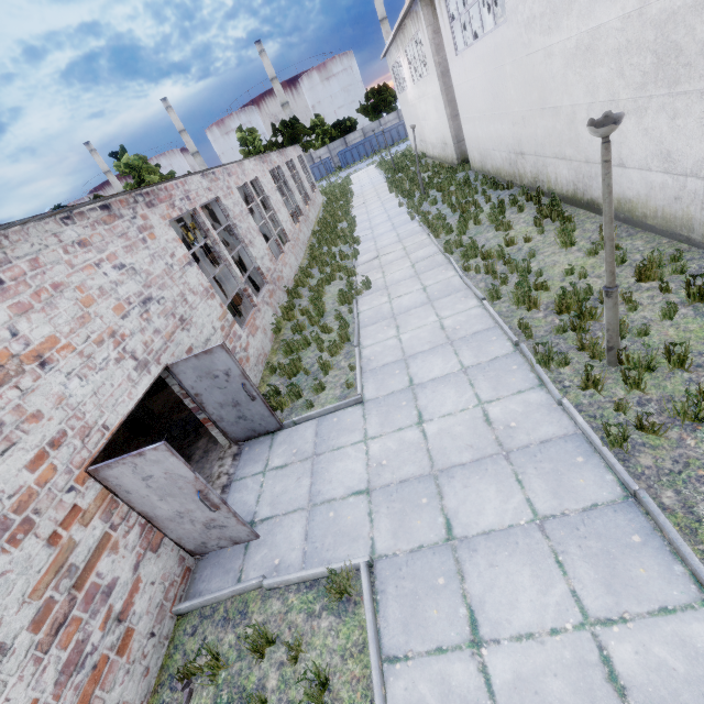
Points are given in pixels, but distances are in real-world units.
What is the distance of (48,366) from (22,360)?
11.3 inches

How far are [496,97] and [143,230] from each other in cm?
1267

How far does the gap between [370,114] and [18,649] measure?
69004 millimetres

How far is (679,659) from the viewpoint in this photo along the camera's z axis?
9.15 feet

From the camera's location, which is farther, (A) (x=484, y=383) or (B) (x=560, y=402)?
(A) (x=484, y=383)

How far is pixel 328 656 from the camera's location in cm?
376

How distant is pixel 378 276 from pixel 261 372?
516 cm

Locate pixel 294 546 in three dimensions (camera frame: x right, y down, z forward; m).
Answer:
(-0.82, 2.75, 4.99)

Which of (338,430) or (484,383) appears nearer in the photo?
(484,383)

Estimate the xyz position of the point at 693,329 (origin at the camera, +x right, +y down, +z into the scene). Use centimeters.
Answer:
(504, -33, 520)

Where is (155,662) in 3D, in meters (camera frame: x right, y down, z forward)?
(-2.43, 3.85, 4.36)

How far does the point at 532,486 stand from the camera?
170 inches

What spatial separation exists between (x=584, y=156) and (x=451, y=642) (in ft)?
35.1

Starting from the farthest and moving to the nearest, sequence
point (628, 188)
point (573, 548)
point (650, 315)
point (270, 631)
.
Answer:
point (628, 188) → point (650, 315) → point (270, 631) → point (573, 548)

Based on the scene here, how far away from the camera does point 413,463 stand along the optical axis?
209 inches

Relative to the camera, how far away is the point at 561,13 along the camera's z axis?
7875mm

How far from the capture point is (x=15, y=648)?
3234 millimetres

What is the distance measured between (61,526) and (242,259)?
13.5m

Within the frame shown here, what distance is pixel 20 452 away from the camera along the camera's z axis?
3.79 metres

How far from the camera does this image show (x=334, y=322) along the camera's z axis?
1043 cm

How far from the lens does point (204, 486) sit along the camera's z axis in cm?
456

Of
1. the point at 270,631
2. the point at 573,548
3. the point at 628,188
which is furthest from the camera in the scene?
the point at 628,188

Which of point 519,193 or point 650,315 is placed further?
point 519,193
